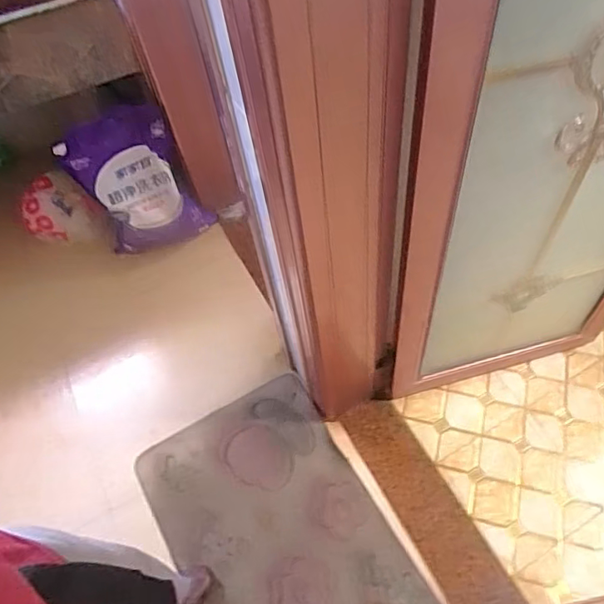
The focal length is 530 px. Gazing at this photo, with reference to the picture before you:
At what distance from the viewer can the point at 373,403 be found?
1.405 meters

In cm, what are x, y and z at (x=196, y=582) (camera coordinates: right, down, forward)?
(-22.6, 62.9, 121.0)

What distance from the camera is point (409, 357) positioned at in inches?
50.20

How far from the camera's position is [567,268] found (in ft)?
3.519

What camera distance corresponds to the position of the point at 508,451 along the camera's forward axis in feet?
4.281

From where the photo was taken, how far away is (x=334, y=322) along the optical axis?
1374mm

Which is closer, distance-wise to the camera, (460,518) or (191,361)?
(460,518)

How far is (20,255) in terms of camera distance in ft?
6.082

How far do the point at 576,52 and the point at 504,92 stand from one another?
10.0 cm

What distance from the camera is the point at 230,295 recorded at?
1.656 meters

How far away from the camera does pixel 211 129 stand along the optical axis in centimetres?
161.0

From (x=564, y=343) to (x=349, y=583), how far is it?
0.815 meters

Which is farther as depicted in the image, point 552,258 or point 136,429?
point 136,429

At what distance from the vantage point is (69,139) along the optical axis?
143.8 centimetres

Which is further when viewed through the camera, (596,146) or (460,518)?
(460,518)

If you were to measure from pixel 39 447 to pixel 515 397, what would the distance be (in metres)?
1.251

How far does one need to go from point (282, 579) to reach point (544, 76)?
1121mm

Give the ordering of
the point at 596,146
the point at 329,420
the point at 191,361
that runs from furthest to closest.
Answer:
the point at 191,361 → the point at 329,420 → the point at 596,146

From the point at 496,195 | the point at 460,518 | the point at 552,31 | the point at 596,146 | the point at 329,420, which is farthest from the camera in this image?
the point at 329,420

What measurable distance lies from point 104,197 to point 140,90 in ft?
1.046

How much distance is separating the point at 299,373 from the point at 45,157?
1129 mm

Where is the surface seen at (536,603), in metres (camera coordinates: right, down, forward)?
(0.516, 0.658, 1.111)

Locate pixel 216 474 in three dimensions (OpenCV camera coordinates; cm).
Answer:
(-20.4, 43.4, 135.1)
